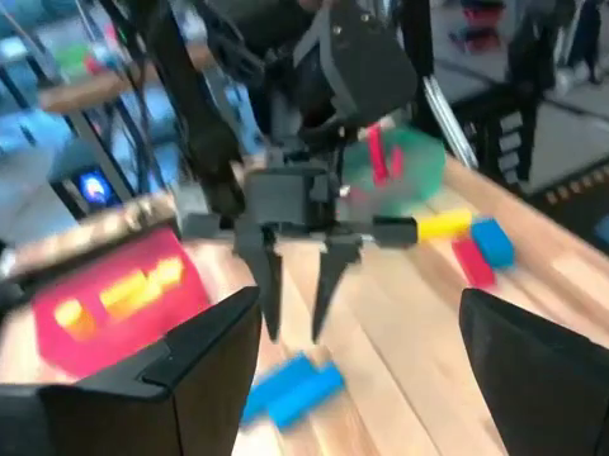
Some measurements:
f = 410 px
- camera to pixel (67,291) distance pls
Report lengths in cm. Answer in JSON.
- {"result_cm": 54}
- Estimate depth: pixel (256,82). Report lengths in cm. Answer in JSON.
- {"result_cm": 30}
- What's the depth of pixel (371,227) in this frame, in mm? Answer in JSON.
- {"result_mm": 306}
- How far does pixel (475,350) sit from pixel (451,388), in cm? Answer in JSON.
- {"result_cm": 32}
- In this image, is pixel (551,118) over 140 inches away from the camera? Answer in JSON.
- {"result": false}
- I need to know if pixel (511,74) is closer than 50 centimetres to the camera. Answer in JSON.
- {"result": false}
